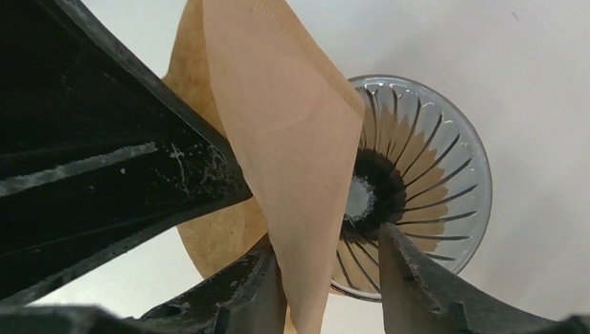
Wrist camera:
camera to the spot at [339, 17] longer than camera to the spot at [188, 94]? Answer yes or no. yes
Find the depth of the spot at [409, 40]. Measure in mm. 386
Taking the spot at [37, 247] as the closer one, how much farther is the spot at [146, 289] in mm? 236
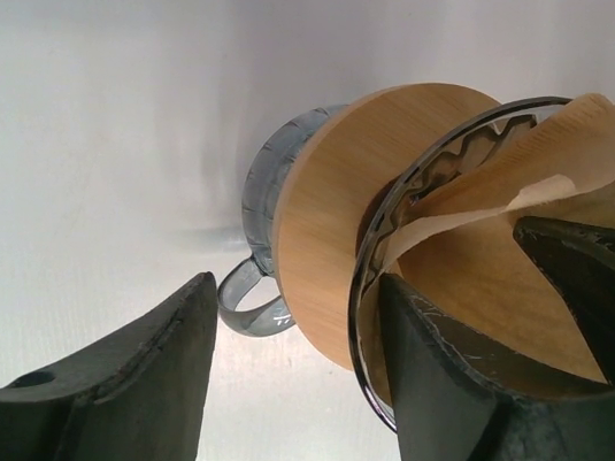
camera to the spot at [136, 281] longer than camera to the spot at [332, 353]? Answer yes or no. yes
Find the depth of the spot at [251, 207]. Measure in mm. 263
Taking the spot at [551, 136] as the closer one, how much farther is the spot at [264, 416] in mm? 193
